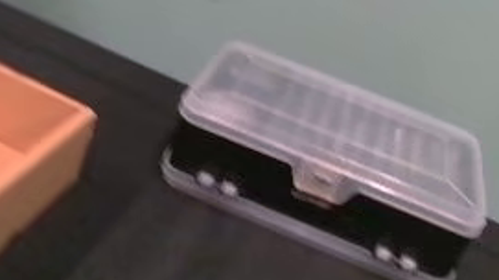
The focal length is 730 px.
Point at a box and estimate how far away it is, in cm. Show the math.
Position in the image: (337, 166)
Edges: (180, 103), (483, 227)
Apparent size = √((483 − 180)² + (227 − 103)²) = 327 px
Physical size ≈ 15.4 cm
Depth = focal length × physical size / apparent size = 730 × 15.4 / 327 = 34.4 cm
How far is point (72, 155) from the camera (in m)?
0.334
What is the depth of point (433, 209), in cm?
34.0
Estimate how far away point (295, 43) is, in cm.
72.6
